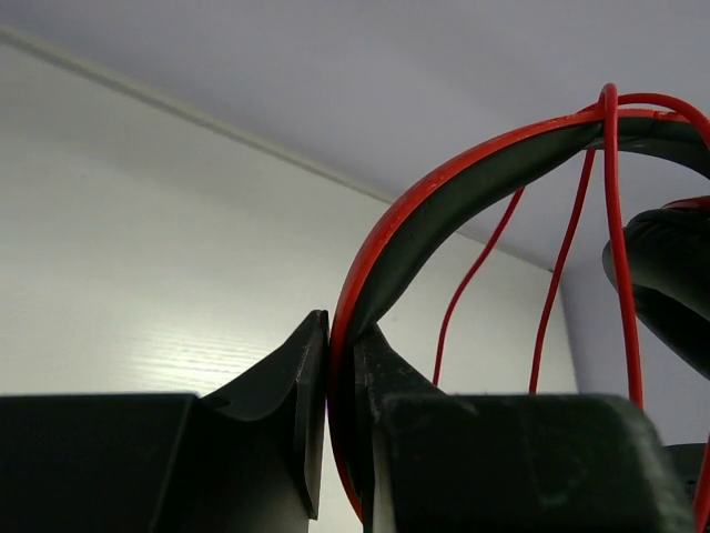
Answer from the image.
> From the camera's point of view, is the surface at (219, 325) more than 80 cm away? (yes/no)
No
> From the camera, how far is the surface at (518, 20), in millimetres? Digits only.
429
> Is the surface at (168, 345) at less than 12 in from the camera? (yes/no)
No
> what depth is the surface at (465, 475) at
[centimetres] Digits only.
3.1
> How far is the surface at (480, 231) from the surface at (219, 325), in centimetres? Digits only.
50.8
